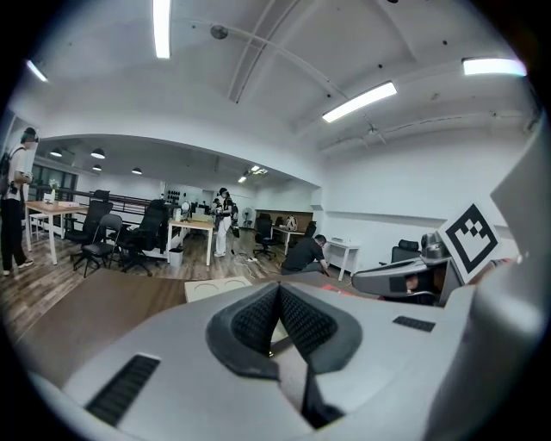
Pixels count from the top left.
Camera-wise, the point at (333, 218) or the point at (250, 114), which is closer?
the point at (250, 114)

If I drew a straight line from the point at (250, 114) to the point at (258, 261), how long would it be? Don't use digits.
ten feet

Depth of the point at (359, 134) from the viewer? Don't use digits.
seven feet

